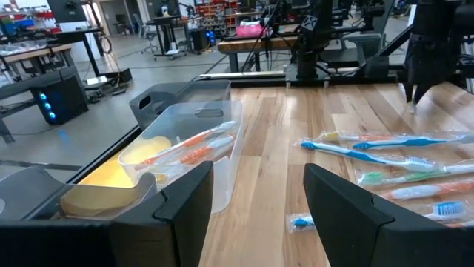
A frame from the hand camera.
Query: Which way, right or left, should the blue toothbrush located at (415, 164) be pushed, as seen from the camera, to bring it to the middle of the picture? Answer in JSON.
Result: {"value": "left"}
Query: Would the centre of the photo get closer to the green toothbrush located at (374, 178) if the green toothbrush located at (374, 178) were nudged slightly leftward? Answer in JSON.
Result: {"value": "yes"}
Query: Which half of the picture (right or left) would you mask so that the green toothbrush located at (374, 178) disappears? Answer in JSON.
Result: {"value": "right"}
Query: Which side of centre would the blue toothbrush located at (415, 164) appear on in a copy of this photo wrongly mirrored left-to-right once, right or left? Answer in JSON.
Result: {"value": "left"}
